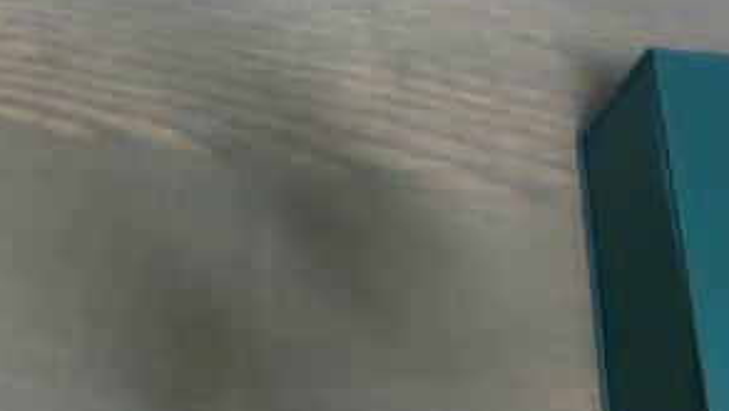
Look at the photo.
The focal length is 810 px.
What's the distance to pixel <339, 389> from the camera position? No need to be exact. 37 cm
Distance of pixel <110, 367> from the lens? No need to be exact. 36 cm
What is the distance between the camera and pixel <143, 78>? No need to be exact. 43 cm
the depth at pixel <225, 3>? No need to be exact. 46 cm
From pixel <143, 78>, how far is pixel <421, 332>? No need to be exact. 20 cm
I want to know how far pixel <322, 68> is from the camera. No need to be exact. 45 cm
